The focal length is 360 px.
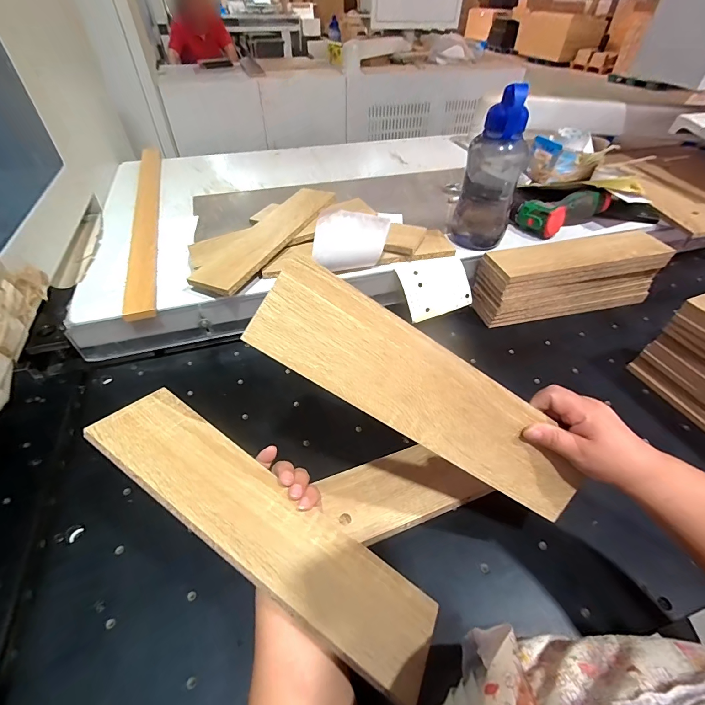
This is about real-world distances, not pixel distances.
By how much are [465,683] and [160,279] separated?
66.8cm

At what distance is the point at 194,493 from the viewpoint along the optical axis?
0.344 meters

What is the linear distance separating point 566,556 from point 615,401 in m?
0.296

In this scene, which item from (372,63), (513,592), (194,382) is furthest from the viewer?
(372,63)

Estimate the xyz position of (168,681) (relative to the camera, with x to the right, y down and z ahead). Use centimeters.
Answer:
(-17.9, 32.2, 35.4)

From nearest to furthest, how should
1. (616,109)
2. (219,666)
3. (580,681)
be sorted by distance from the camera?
1. (580,681)
2. (219,666)
3. (616,109)

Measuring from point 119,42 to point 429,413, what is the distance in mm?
1906

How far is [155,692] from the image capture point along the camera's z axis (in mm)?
348

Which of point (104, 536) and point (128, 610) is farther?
point (104, 536)

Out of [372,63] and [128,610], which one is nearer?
[128,610]

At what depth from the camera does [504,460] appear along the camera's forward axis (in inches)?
14.55

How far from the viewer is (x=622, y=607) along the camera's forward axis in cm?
40.3

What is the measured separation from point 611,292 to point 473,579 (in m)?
0.646

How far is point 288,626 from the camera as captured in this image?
31.7 cm

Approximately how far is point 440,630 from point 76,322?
0.649 m

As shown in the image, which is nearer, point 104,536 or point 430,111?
point 104,536

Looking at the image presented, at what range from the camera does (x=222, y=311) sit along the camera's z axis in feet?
2.075

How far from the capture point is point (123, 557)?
1.427 ft

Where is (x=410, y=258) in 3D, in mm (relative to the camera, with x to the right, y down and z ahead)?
(112, -181, 697)

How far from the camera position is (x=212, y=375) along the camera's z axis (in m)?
0.635

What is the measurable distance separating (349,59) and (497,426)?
7.537 ft

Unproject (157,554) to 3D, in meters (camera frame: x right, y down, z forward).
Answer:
(-0.236, 0.244, 0.438)

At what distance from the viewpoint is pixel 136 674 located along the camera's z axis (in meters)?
0.359
